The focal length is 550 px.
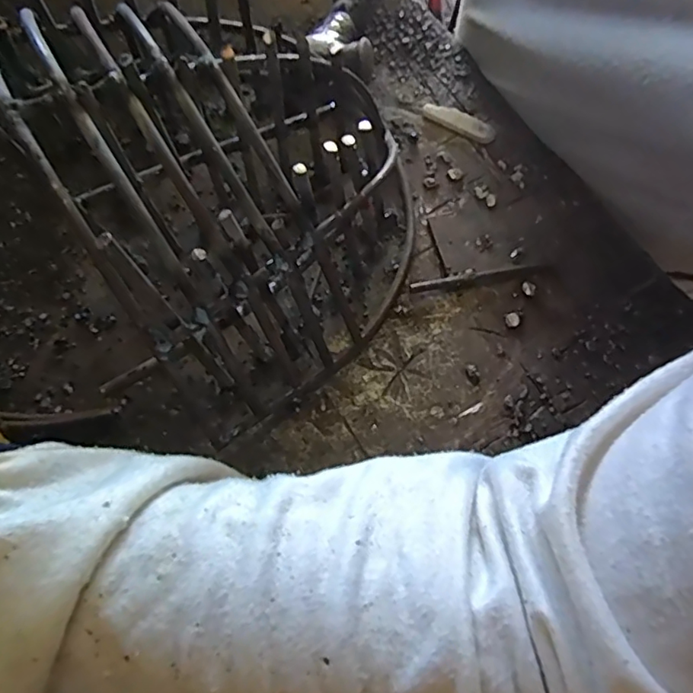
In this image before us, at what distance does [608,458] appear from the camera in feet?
0.50

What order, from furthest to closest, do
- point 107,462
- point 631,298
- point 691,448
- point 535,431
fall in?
1. point 631,298
2. point 535,431
3. point 107,462
4. point 691,448

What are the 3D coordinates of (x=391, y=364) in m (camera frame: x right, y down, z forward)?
(0.024, 0.010, 0.291)

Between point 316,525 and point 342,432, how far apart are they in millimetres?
117

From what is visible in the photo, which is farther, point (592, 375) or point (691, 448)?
point (592, 375)

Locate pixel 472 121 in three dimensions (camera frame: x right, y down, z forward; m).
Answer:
(0.079, -0.141, 0.342)

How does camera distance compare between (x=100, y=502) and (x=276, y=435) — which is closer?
(x=100, y=502)

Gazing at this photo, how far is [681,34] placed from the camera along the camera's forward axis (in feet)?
0.58

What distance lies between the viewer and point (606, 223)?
322 mm

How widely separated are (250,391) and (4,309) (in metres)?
0.14

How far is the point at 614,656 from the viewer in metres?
0.12

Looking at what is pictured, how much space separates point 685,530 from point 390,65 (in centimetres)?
33.9

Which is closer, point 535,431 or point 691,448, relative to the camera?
point 691,448

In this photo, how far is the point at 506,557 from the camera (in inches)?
5.95

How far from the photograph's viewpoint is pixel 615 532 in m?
0.13

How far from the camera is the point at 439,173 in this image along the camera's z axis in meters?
0.34

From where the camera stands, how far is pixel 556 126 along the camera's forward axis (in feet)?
1.06

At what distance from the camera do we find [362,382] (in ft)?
0.94

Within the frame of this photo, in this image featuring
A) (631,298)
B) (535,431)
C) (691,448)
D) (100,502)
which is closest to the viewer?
(691,448)

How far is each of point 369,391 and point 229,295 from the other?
0.10m

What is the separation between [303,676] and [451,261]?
226 millimetres

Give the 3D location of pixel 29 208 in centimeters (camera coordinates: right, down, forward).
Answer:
(-18.7, -8.2, 32.3)

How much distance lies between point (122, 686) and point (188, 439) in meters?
0.14
